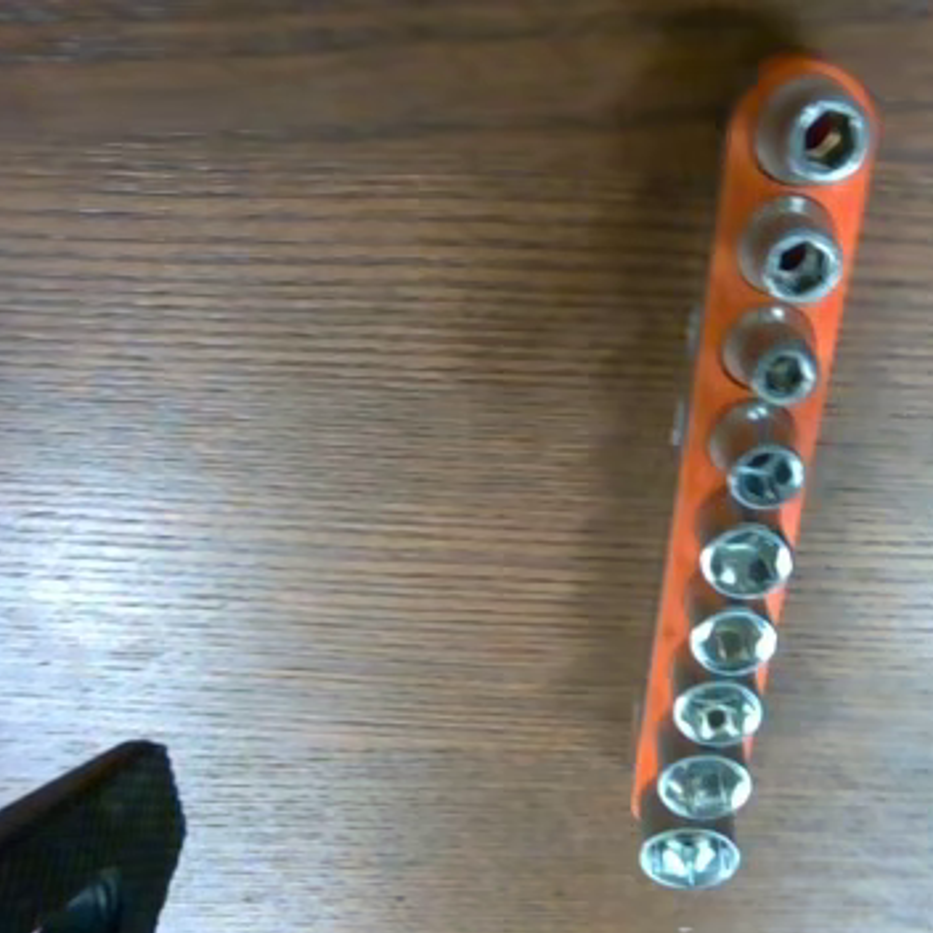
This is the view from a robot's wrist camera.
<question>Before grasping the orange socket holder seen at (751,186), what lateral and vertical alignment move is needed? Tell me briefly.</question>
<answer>Slide 19 millimeters right and 59 millimeters up.</answer>
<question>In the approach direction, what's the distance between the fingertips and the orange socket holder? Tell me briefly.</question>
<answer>I'd say 30 millimeters.</answer>
